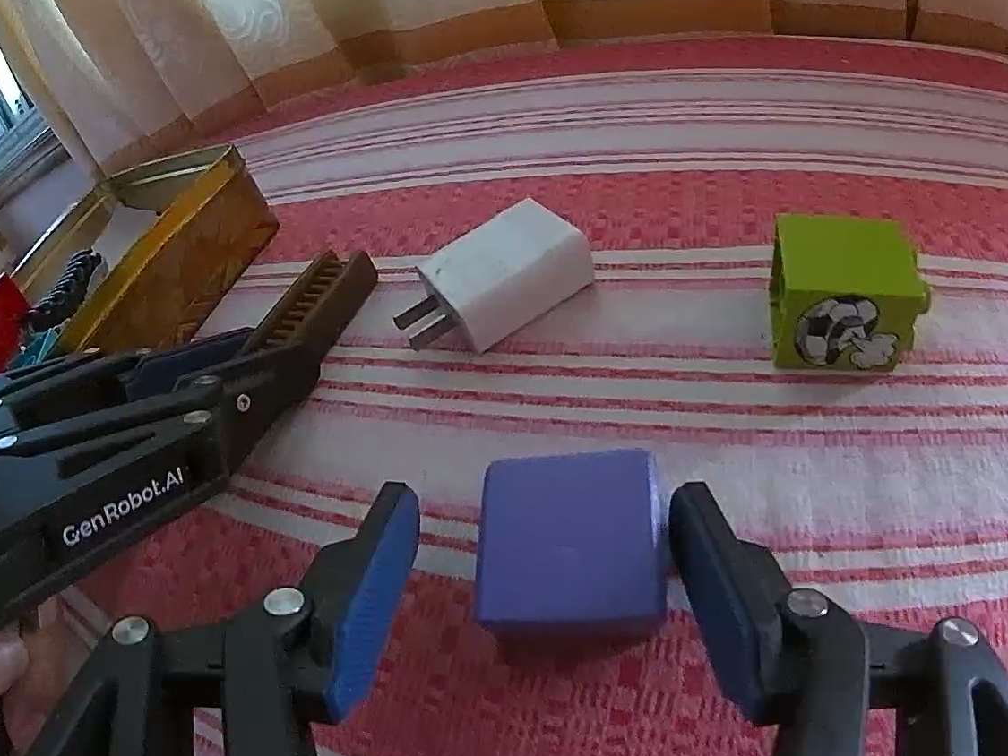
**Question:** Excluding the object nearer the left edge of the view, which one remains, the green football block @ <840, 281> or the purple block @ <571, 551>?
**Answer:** the green football block

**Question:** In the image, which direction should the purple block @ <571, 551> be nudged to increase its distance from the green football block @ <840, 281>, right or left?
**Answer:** left

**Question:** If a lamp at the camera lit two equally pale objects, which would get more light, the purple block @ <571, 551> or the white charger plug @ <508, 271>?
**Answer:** the purple block

